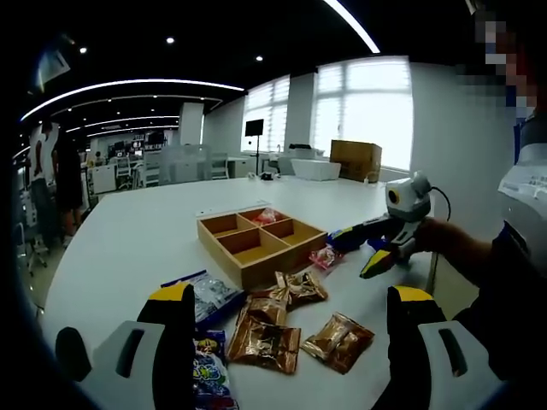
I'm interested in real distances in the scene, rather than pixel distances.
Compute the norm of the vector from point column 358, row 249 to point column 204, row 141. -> I get 294.2 inches.
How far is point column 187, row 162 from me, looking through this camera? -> It's about 48.3 inches away.
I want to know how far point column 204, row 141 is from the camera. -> I'd estimate 252.0 inches.
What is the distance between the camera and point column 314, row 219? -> It's 22.3 inches away.
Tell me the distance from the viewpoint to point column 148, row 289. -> 7.7 inches from the camera.
